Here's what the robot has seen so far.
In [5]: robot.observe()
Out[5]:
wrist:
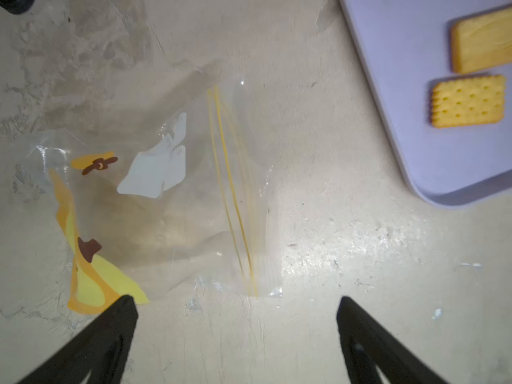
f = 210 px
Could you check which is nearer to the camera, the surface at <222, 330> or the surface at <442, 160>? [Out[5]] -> surface at <442, 160>
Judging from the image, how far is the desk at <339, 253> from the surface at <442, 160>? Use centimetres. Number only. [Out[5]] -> 11.0
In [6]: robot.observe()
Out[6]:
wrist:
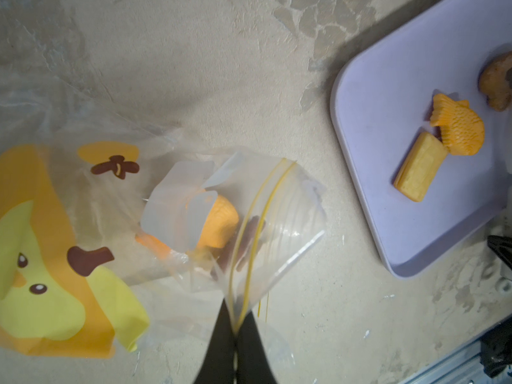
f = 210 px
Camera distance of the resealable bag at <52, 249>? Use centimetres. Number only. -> 13.6
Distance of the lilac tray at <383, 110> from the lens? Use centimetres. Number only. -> 19.8
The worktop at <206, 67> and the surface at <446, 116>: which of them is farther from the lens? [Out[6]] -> surface at <446, 116>
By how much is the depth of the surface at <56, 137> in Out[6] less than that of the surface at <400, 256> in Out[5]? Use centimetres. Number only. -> 7.4
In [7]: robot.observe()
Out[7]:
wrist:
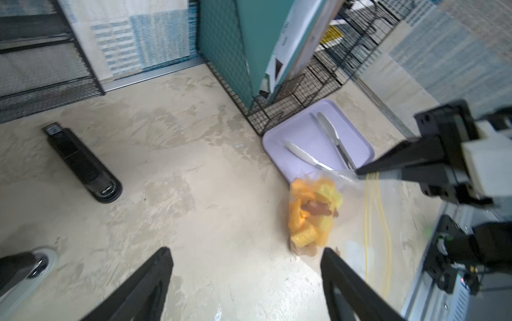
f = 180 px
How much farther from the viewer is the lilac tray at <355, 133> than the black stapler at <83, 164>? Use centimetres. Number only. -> 25.7
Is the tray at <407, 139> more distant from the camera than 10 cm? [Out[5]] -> yep
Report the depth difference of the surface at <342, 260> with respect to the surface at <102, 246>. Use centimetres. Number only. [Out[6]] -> 7.9
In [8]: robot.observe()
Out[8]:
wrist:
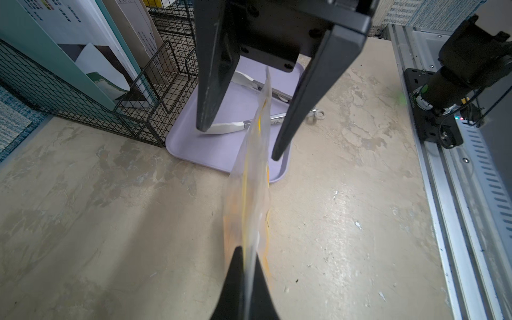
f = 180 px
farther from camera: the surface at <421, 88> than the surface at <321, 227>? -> yep
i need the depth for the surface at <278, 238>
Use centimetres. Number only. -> 25.6
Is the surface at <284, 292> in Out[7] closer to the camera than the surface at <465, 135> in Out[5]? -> nope
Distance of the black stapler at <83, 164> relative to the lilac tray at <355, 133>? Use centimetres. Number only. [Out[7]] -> 64.0
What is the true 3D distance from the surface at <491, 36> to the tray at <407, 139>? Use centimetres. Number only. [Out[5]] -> 8.3
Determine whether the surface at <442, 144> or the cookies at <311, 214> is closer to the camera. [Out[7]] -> surface at <442, 144>
